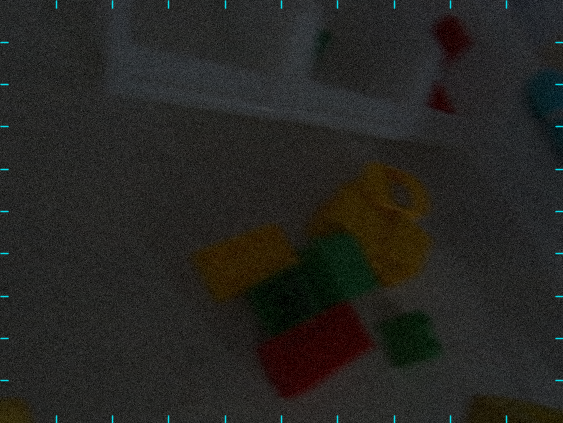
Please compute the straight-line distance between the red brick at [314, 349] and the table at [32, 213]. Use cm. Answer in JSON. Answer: {"result_cm": 16.7}
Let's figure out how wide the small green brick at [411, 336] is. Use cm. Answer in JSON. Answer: {"result_cm": 3.2}
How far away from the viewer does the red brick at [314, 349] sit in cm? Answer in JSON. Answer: {"result_cm": 23.9}
